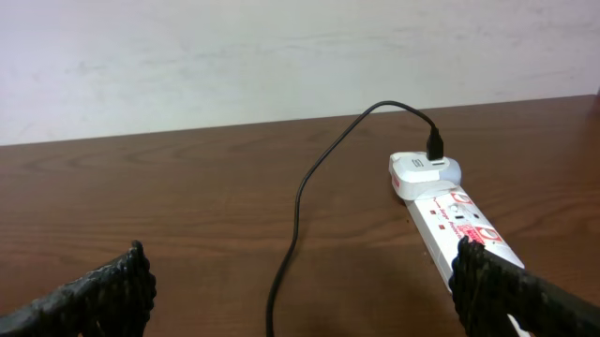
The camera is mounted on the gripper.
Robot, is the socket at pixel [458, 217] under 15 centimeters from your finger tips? No
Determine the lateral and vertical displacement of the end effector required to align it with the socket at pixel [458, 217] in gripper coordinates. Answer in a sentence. In the end effector's frame, pointing the fingers straight at the socket at pixel [458, 217] calls for a shift of 16.3 centimeters right and 10.3 centimeters down.
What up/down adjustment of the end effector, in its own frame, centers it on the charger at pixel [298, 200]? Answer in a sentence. The TCP, moving up or down in the gripper frame to center on the charger at pixel [298, 200], needs to go 12.8 centimeters down.
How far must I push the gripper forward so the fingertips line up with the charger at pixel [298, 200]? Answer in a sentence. To be level with the charger at pixel [298, 200], the gripper must still advance 26.2 centimeters.
